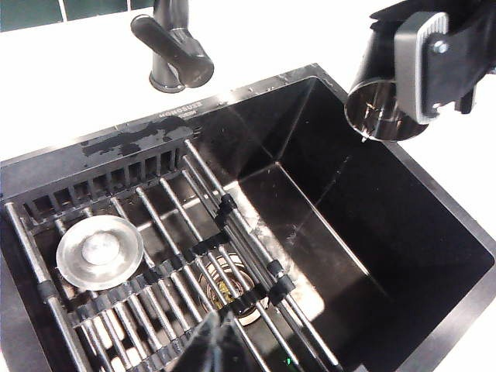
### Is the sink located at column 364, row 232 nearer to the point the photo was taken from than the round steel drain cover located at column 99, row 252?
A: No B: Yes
A

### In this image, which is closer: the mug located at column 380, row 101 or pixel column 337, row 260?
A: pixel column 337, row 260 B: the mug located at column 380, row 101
B

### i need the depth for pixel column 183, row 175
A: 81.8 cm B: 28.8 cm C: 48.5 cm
C

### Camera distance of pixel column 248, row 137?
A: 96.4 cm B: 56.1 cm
B

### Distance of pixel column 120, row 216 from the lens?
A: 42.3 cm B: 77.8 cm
A

